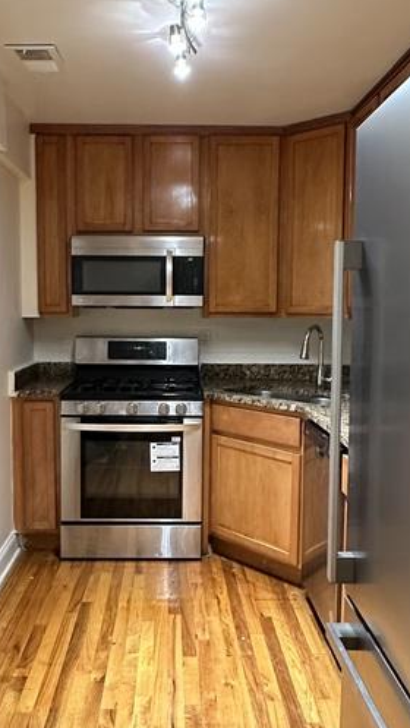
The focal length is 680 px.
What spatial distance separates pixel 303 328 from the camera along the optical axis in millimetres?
4109

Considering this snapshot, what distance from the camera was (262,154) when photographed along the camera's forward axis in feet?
12.2

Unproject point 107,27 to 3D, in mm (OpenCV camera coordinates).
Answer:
(-350, -1197, 2391)

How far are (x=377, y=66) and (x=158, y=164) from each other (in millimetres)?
1293

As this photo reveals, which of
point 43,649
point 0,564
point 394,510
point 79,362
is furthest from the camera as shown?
point 79,362

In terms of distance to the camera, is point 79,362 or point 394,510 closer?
point 394,510

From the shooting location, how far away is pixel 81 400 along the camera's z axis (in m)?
3.47

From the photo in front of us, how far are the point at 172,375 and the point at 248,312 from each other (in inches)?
24.3

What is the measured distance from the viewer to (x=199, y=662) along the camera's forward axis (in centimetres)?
260

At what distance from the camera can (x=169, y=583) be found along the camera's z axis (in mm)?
3324

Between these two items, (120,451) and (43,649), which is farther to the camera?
(120,451)

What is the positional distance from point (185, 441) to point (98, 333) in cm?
98

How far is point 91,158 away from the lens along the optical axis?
12.0 ft

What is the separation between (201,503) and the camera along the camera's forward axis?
3.58 metres

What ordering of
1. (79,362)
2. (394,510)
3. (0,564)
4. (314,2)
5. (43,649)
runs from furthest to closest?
(79,362)
(0,564)
(43,649)
(314,2)
(394,510)

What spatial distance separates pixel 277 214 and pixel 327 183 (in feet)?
1.04

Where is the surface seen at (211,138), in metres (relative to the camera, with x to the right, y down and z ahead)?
(0.03, -1.23, 3.69)

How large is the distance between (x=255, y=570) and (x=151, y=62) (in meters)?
2.46

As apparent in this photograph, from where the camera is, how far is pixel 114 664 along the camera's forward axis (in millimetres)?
2568

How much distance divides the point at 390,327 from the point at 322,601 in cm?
204

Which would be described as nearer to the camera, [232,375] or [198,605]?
[198,605]

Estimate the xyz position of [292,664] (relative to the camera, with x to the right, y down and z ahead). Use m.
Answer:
(0.32, 1.14, 2.60)

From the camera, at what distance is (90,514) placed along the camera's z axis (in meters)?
3.53
